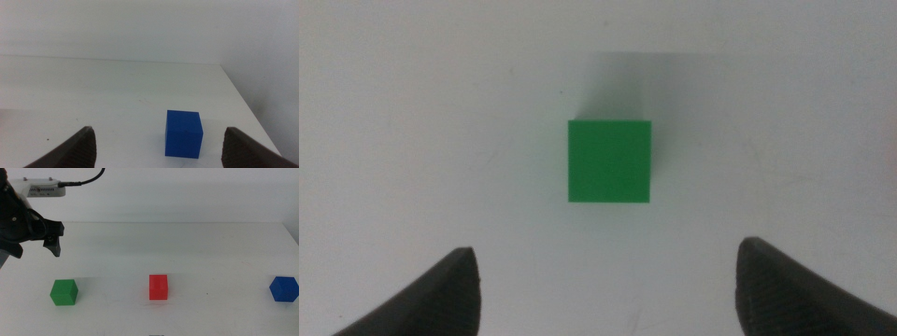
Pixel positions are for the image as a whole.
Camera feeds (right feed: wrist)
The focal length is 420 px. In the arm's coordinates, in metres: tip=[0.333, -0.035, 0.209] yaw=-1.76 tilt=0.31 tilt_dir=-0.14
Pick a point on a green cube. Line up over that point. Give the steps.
Green cube: at (610, 161)
Spot straight below the gripper: (611, 202)
Error right in the image ≈ 0.000 m
Error up in the image ≈ 0.025 m
Image right, in the arm's axes = (cos(yaw), sin(yaw)) = (cos(-1.76), sin(-1.76)) = (-0.188, -0.982)
Image up, in the arm's axes = (-sin(yaw), cos(yaw)) = (0.982, -0.188)
Move = error right × image right + error up × image up = 0.000 × (-0.188, -0.982) + 0.025 × (0.982, -0.188) = (0.025, -0.005) m
Goal = tip + move = (0.333, -0.035) + (0.025, -0.005) = (0.358, -0.040) m
Length of the move = √(0.025² + (-0.005)²) = 0.025 m
Lined up before the move (within 0.02 m)? 0.025 ≥ 0.02, so no
